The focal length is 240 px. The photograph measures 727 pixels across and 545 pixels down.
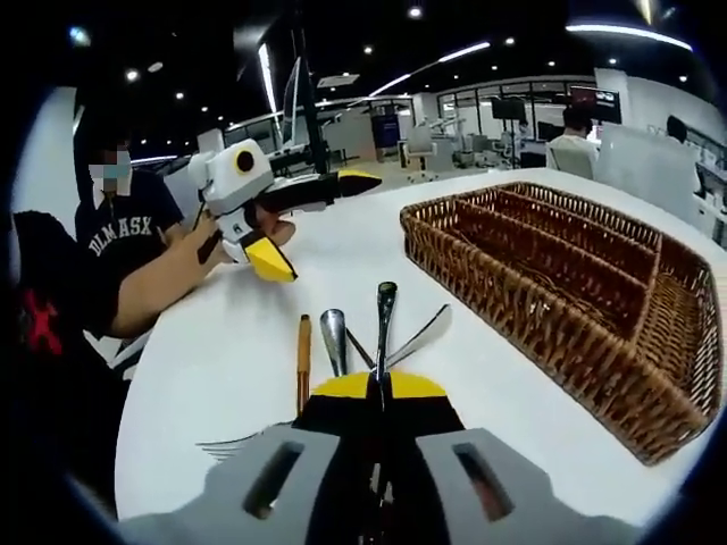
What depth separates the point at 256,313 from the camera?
219mm

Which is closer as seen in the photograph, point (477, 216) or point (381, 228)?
point (477, 216)

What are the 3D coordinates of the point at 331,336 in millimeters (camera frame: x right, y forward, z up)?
(-34, 173, -53)

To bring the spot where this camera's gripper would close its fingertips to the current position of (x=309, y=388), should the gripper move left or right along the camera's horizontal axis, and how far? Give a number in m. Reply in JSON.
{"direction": "left", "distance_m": 0.056}

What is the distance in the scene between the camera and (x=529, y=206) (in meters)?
0.26

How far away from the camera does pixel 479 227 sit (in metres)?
0.26

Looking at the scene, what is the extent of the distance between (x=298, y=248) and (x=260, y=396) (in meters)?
0.25

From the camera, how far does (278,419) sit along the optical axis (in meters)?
0.12

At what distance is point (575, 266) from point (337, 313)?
8.14 inches

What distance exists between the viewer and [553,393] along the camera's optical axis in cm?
10.2

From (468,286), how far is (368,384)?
0.12 m

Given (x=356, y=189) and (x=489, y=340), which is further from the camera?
(x=356, y=189)

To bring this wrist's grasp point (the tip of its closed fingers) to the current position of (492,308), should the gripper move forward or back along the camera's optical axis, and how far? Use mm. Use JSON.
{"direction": "forward", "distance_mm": 30}

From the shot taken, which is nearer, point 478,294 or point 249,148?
point 478,294

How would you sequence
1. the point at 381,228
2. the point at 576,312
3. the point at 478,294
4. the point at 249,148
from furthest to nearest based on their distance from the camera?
the point at 381,228 > the point at 249,148 > the point at 478,294 > the point at 576,312

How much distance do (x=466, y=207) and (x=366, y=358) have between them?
20.7cm

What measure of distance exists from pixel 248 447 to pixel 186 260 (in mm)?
309

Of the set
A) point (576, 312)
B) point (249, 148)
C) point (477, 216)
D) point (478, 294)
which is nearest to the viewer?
point (576, 312)

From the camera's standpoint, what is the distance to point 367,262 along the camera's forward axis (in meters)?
0.28

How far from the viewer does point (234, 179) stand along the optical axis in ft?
0.65

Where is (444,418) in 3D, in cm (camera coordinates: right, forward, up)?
(2.4, 6.9, -5.3)

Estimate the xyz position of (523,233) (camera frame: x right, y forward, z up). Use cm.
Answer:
(14.1, 19.9, 3.1)

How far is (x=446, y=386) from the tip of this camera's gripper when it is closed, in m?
0.04

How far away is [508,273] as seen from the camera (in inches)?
5.26

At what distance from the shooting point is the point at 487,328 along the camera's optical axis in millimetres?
163

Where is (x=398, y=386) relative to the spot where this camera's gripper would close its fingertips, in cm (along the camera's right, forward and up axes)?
(-0.2, -3.6, 0.4)

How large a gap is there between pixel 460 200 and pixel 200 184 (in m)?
0.30
